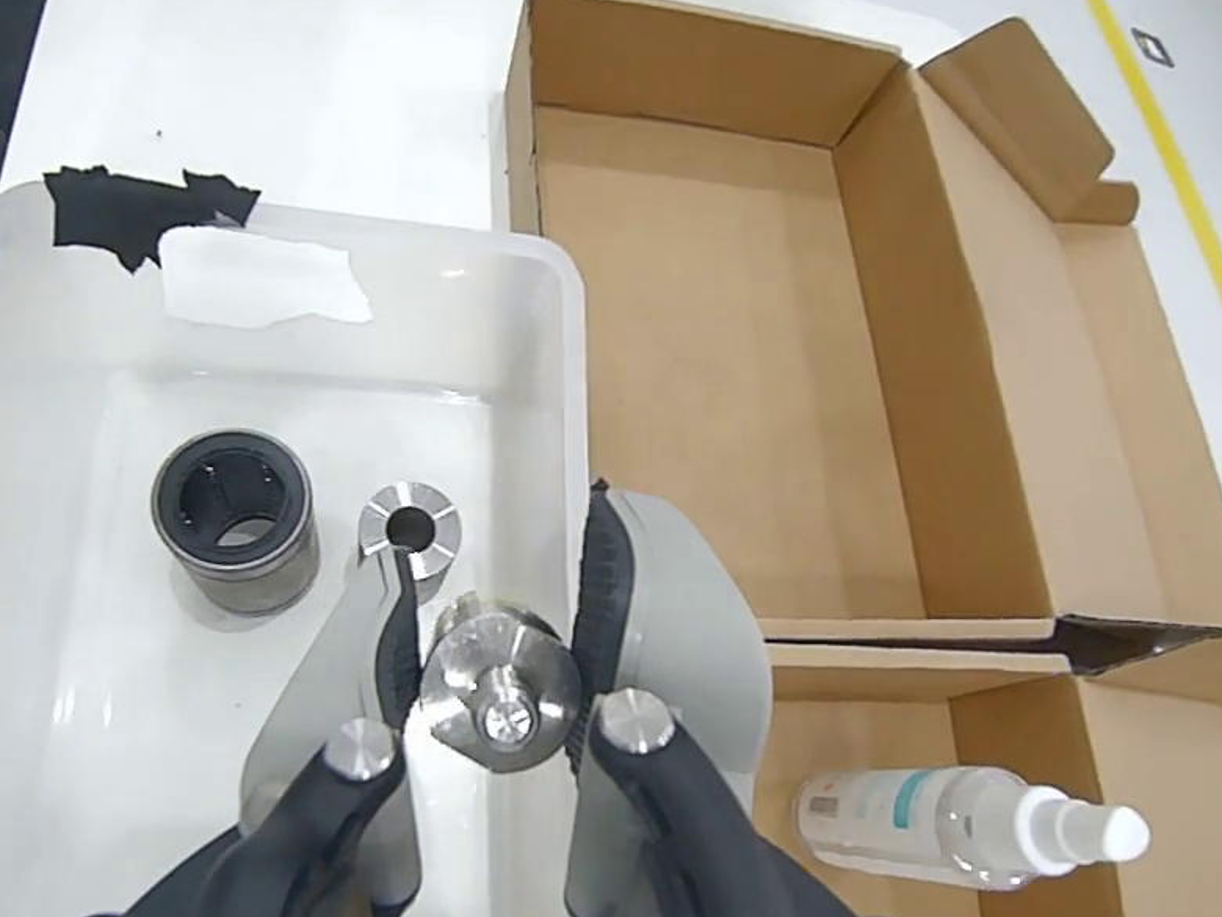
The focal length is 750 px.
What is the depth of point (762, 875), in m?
0.073
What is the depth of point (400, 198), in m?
0.382
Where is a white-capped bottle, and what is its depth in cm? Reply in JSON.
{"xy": [979, 826], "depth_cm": 23.1}
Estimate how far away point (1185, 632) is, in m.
0.284
